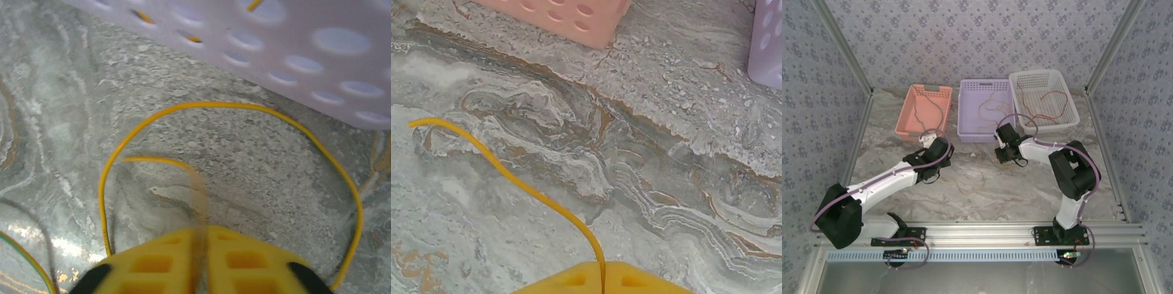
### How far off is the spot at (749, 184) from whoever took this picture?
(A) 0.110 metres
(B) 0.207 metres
(B)

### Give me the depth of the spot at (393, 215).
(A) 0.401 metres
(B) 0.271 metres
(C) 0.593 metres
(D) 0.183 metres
(D)

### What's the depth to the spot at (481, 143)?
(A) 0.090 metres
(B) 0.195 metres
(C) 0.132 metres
(B)

